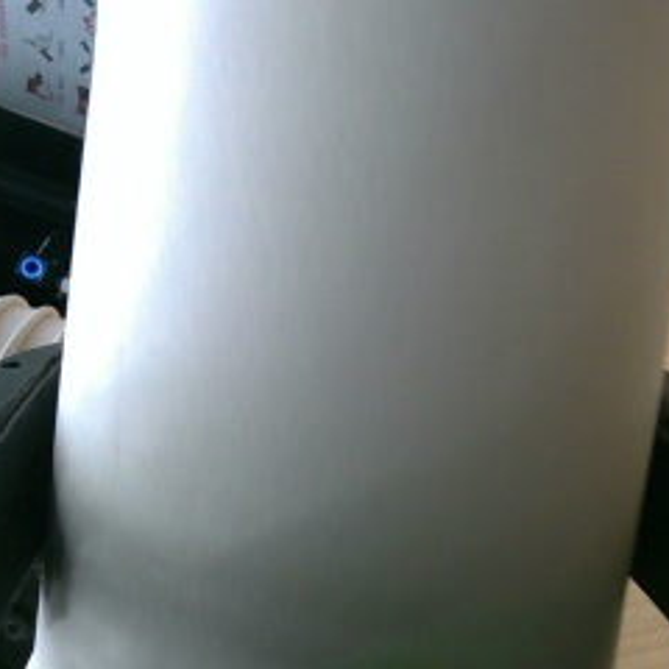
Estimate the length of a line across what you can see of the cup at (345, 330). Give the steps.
Real span ~ 6.3 cm
Edge pixels: (74, 303), (662, 363)
Span in pixels = sqrt((662 - 74)**2 + (363 - 303)**2) = 591 px
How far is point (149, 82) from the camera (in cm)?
5.8
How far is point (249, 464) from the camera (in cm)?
5.7
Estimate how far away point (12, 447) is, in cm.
7.2
